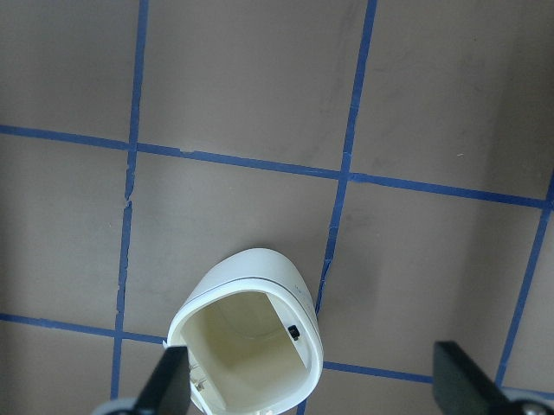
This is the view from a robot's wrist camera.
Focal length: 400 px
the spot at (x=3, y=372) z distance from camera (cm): 52
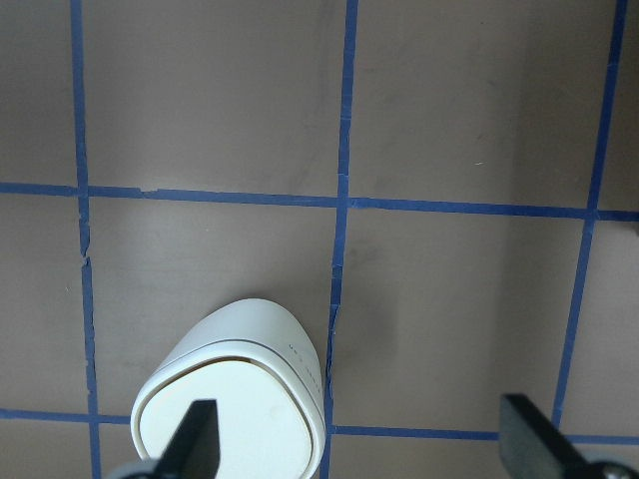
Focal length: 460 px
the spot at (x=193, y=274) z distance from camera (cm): 45
